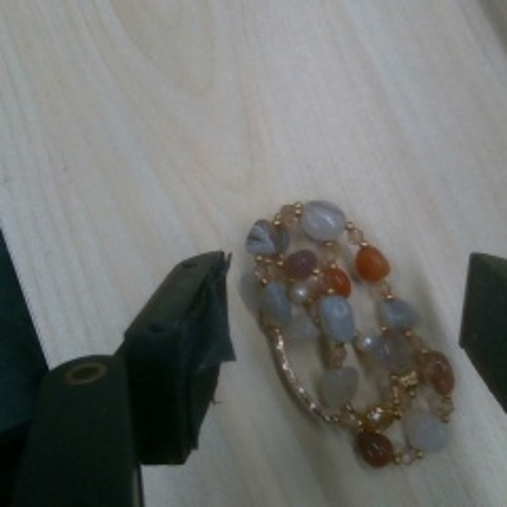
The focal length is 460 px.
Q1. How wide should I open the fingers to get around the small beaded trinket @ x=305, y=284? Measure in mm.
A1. About 37 mm.

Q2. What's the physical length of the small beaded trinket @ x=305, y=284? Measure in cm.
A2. About 7.0 cm.

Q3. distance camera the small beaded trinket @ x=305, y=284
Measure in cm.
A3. About 11.2 cm.

